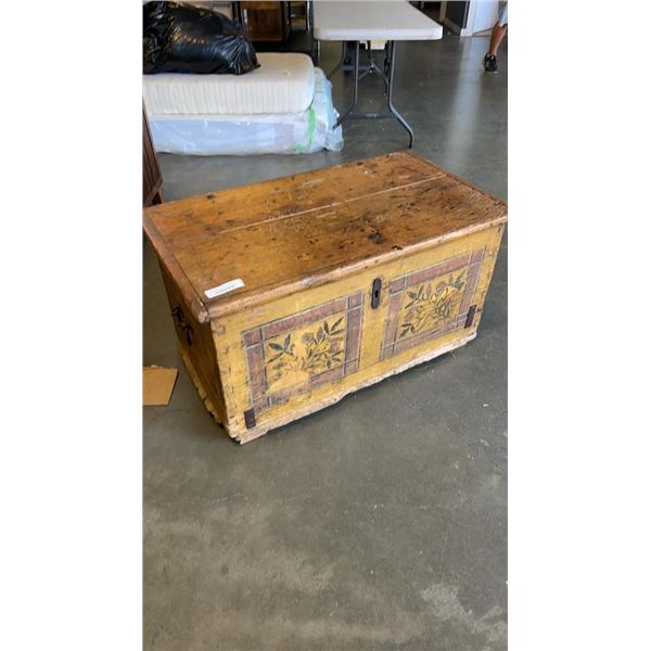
* **the wooden trunk lid at [310, 227] / the cardboard piece on floor at [157, 385] distance (m):** 0.73
* **lens-to-wooden trunk lid at [310, 227] distance (m):** 1.80
* **Euclidean the spot at [161, 500]–the white foam mattress at [233, 89] (m):** 2.30
* **farther from viewpoint the white foam mattress at [233, 89] vs the cardboard piece on floor at [157, 385]:** white foam mattress
* **depth gap the spot at [169, 358] vs the spot at [161, 500] (m):** 0.40
* **depth reading for the spot at [282, 353] (m):** 1.74
* **the spot at [495, 499] observed depth (m):** 1.76
* **the spot at [495, 499] to the spot at [169, 358] dist (m):** 1.14
